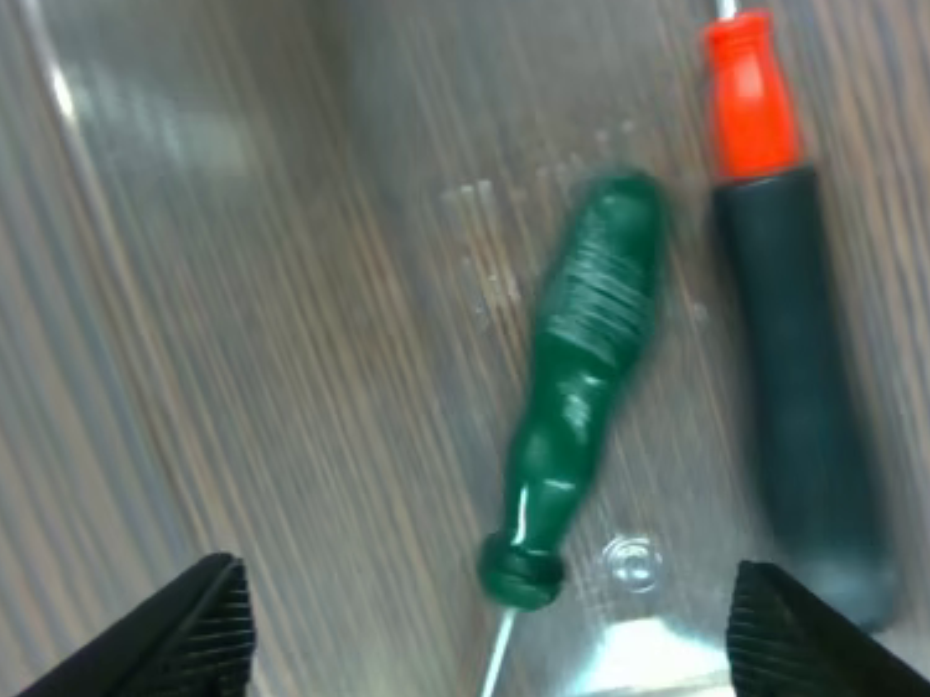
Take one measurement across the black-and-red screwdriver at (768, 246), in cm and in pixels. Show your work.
Real size ~ 1.5 cm
Endpoints: (728, 254), (821, 236)
Size in pixels = sqrt((821 - 728)**2 + (254 - 236)**2) = 95 px
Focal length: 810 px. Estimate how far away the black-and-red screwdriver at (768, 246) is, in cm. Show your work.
Depth = focal length * real size / size in pixels = 810 * 1.5 / 95 = 12.8 cm
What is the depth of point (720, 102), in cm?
13.1
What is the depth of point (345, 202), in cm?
14.2
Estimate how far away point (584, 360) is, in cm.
13.5
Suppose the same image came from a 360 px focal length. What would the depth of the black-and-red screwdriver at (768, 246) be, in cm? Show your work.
Depth = focal length * real size / size in pixels = 360 * 1.5 / 95 = 5.7 cm
